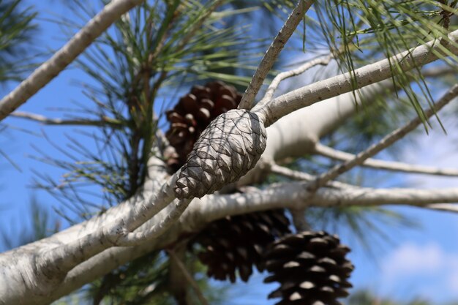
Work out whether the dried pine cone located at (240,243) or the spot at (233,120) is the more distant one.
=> the dried pine cone located at (240,243)
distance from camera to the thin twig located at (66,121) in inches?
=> around 30.0 inches
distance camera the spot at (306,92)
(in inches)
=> around 20.8 inches
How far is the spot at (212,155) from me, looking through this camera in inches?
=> around 20.3 inches
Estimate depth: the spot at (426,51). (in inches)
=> around 20.5 inches
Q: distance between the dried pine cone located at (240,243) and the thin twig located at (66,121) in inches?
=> around 7.0 inches
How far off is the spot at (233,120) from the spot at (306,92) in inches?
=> around 1.8 inches
